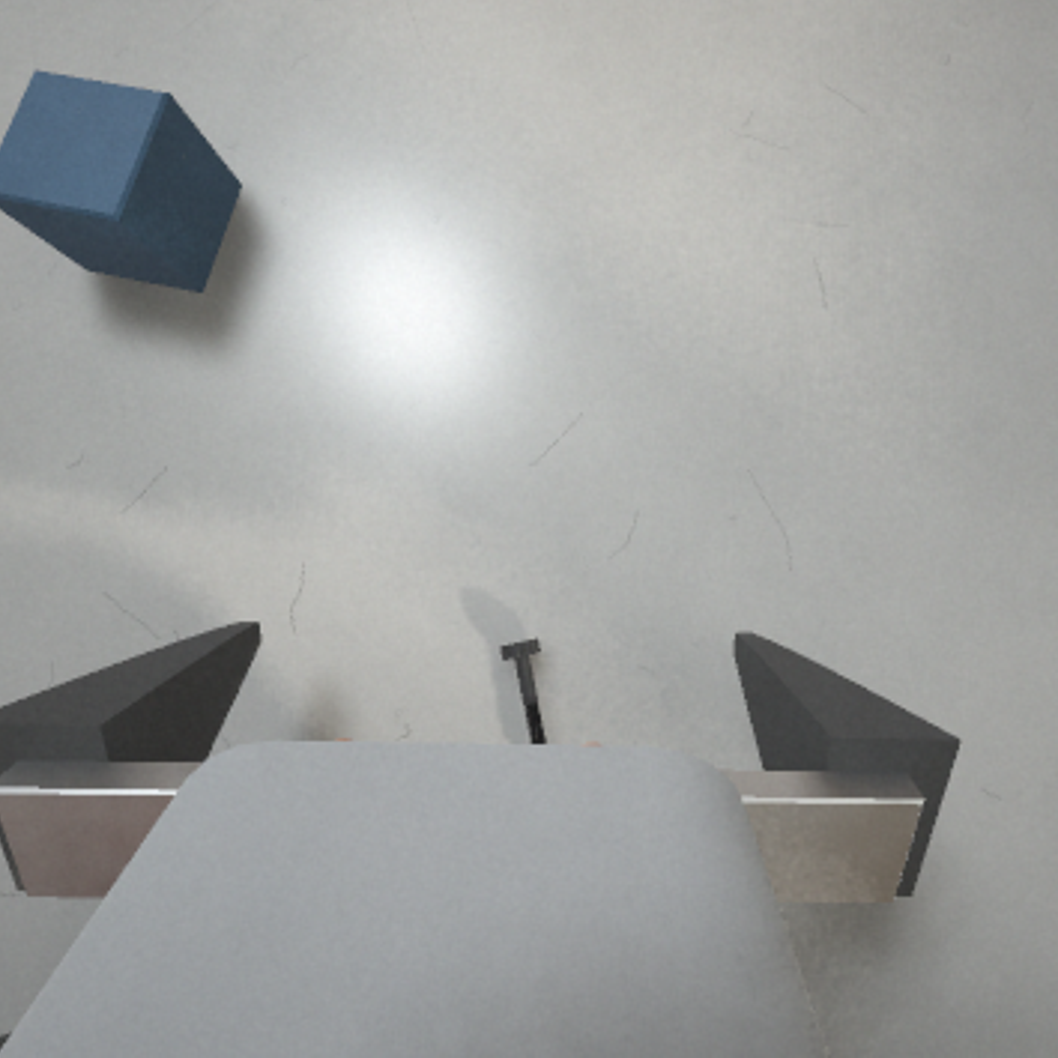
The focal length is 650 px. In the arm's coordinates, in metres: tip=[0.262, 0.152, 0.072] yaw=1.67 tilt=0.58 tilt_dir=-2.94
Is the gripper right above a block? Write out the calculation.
Block: pixel (115, 180)
Spot straight below the gripper: (511, 634)
Gap right in the picture ≈ -0.095 m
Gap up in the picture ≈ 0.105 m
Picture right, in the arm's axes = (cos(yaw), sin(yaw)) = (cos(1.67), sin(1.67)) = (-0.099, 0.995)
Picture up, in the arm's axes = (-sin(yaw), cos(yaw)) = (-0.995, -0.099)
Move = gap right · picture right + gap up · picture up = -0.095 · (-0.099, 0.995) + 0.105 · (-0.995, -0.099) = (-0.095, -0.105) m
Target = tip + move = (0.262, 0.152) + (-0.095, -0.105) = (0.167, 0.047) m
Distance to move = √((-0.095)² + (-0.105)²) = 0.142 m
Lined up (within 0.02 m)? 0.142 ≥ 0.02, so no
